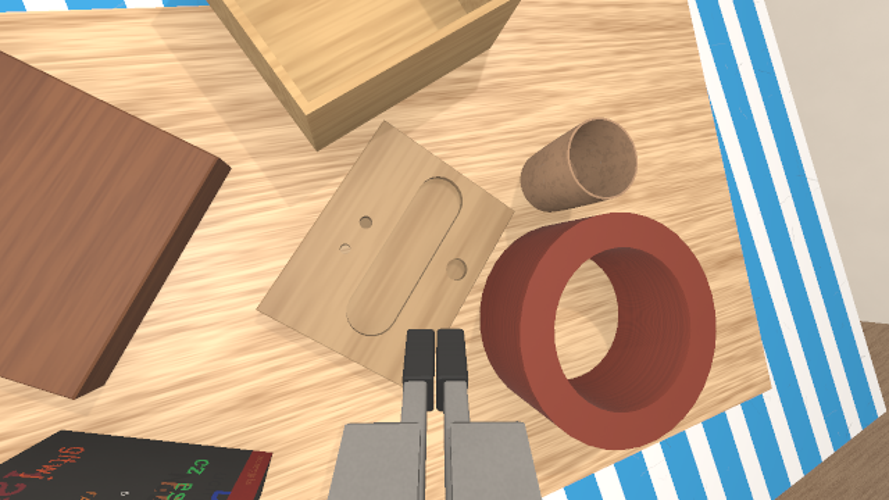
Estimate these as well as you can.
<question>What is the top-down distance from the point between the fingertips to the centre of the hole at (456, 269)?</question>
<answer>3.6 centimeters</answer>
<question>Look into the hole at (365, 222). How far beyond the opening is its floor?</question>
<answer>0.8 centimeters</answer>
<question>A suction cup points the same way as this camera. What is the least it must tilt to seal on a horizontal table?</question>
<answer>15 degrees</answer>
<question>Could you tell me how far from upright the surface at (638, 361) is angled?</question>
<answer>0 degrees</answer>
